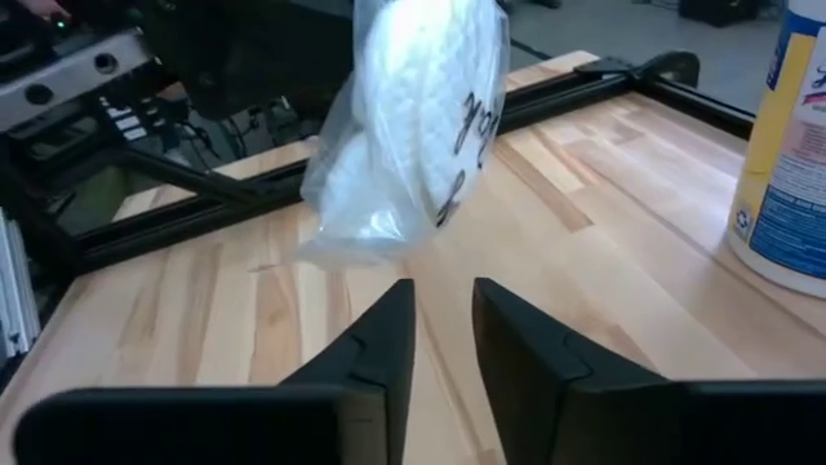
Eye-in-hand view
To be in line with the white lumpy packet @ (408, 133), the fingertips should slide 1.1 centimetres to the left.
